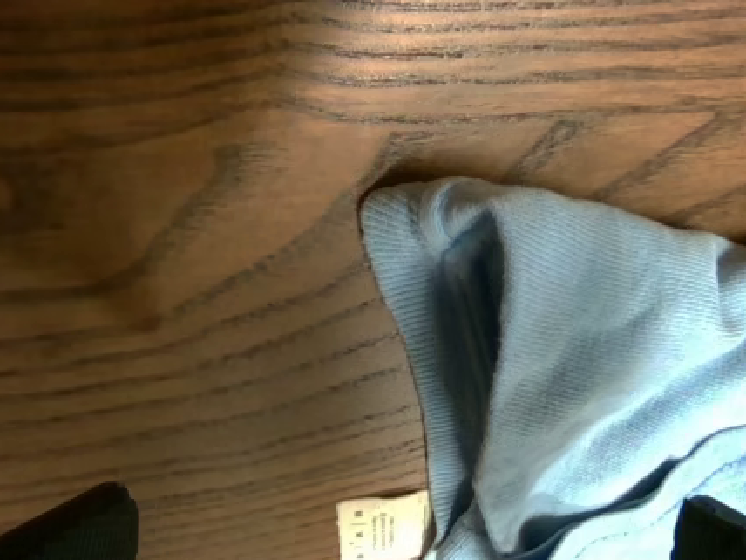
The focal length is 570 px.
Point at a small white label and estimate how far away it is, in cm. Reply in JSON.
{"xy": [380, 524], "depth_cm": 15.5}
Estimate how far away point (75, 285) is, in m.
0.107
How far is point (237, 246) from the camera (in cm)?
10.9
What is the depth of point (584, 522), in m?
0.149
